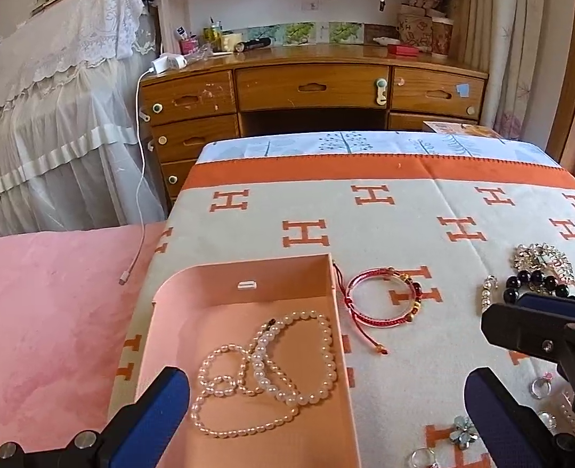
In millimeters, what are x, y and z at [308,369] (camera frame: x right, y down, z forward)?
(14, 96, 218)

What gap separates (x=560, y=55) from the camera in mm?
622

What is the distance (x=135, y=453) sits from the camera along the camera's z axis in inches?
2.62

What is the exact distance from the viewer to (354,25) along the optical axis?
1.274 meters

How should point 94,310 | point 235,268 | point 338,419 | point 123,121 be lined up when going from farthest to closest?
point 123,121, point 94,310, point 235,268, point 338,419

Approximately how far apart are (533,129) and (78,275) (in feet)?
4.356

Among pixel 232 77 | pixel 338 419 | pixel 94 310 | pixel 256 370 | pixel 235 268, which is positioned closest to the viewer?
pixel 338 419

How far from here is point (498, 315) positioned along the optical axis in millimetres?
116

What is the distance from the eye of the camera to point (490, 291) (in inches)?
10.00

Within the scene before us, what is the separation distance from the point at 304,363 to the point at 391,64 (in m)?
0.986

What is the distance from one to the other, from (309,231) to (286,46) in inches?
49.92

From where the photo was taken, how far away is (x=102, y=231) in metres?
0.628

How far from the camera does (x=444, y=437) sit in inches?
6.51

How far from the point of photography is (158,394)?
0.088 meters

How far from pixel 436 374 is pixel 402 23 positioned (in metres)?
1.465

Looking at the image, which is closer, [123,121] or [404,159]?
[404,159]

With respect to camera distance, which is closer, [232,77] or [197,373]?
[197,373]

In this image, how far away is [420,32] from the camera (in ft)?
3.667

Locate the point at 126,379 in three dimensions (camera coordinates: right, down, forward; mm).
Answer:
(-134, 111, 223)

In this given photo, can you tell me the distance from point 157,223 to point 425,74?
0.902 meters

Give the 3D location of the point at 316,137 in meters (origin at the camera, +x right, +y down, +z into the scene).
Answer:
(0.046, -0.166, 0.549)

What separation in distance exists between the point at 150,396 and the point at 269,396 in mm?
137

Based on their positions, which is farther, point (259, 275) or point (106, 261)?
point (106, 261)
